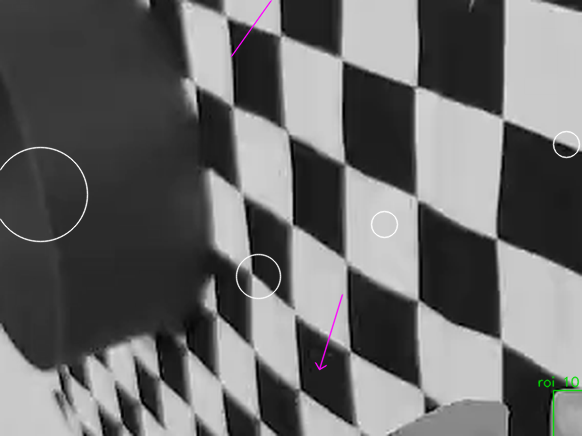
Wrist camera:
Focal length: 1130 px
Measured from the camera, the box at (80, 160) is 9.5 inches away.
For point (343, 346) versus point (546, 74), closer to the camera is point (546, 74).
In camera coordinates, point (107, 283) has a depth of 10.0 inches.
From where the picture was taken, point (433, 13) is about 6.8 inches away.
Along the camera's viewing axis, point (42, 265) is 12.9 inches out.
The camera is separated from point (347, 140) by 8.0 inches.
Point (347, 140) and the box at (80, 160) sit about 2.7 inches from each other.
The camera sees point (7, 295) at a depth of 12.5 inches.
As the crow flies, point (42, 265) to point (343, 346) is 5.3 inches.
